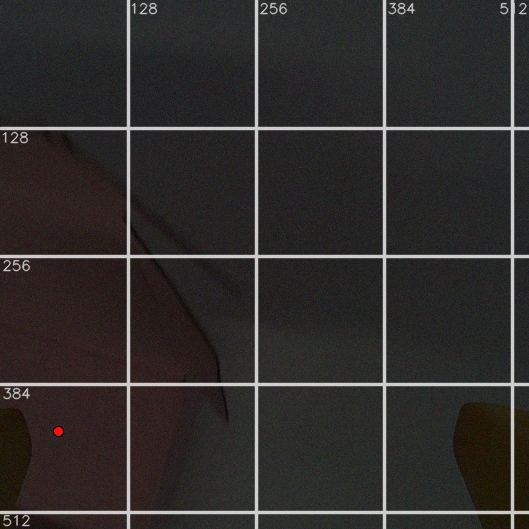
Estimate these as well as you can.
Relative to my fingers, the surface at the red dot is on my left.
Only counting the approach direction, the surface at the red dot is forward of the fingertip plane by three inches.
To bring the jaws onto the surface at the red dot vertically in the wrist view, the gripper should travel four inches down.
